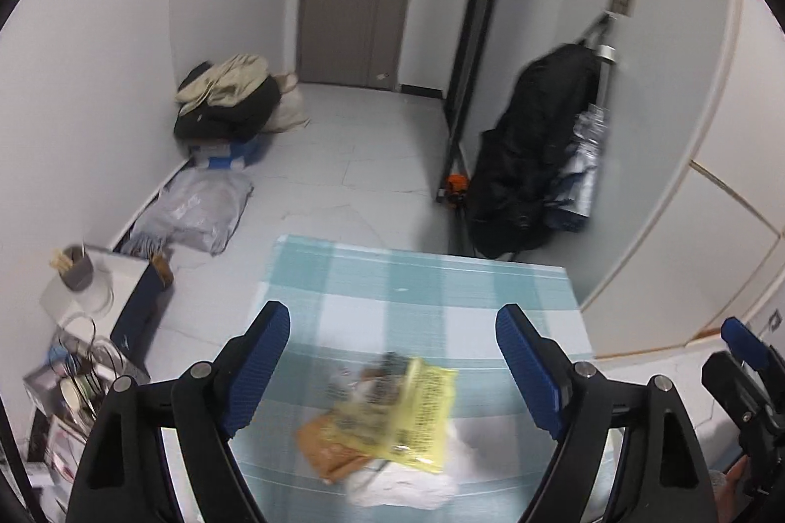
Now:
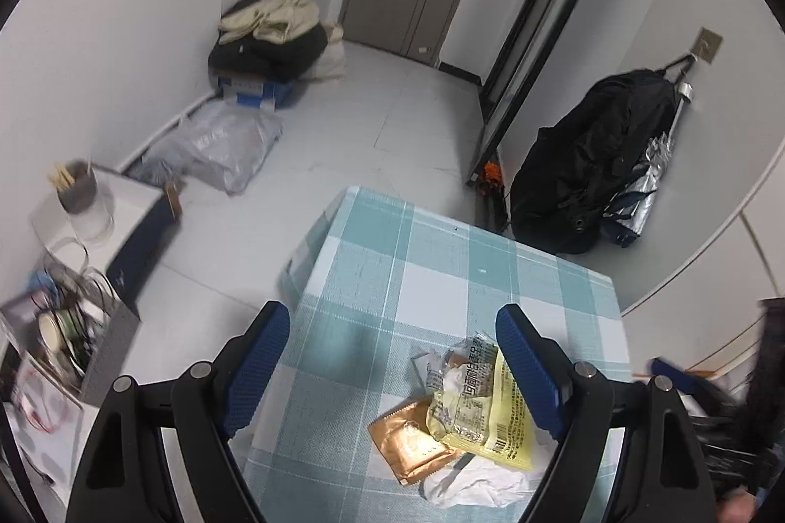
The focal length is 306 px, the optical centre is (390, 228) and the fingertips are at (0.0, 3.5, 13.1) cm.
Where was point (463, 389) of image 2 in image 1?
[369, 399]
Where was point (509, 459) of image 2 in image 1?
[411, 461]
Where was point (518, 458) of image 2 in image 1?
[424, 461]
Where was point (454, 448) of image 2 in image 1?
[362, 452]
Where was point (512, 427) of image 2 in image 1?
[416, 432]
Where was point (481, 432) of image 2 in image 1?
[381, 437]
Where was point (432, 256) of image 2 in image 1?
[351, 284]
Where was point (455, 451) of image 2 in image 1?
[367, 454]
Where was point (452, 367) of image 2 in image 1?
[364, 380]
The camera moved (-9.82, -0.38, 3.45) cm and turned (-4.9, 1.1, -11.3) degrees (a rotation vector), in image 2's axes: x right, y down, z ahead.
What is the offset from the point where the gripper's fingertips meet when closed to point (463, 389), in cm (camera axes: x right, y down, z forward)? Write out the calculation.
Match in image 1: (369, 399)
Lens distortion: too large to triangulate
Depth ≈ 19.5 cm
Right of the camera ≈ 5.3 cm
Down from the camera ≈ 11.6 cm
Offset = (right, down, depth) - fingertips = (5.3, 11.6, 19.5) - (0.0, 3.5, 13.1) = (5.3, 8.1, 6.4) cm
Between the fingers? no
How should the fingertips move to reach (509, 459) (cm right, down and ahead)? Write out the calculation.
Match in image 1: (411, 461)
Lens distortion: too large to triangulate
Depth ≈ 14.6 cm
Right of the camera ≈ 7.8 cm
Down from the camera ≈ 15.1 cm
Offset = (right, down, depth) - fingertips = (7.8, 15.1, 14.6) - (0.0, 3.5, 13.1) = (7.8, 11.6, 1.5) cm
Between the fingers? no
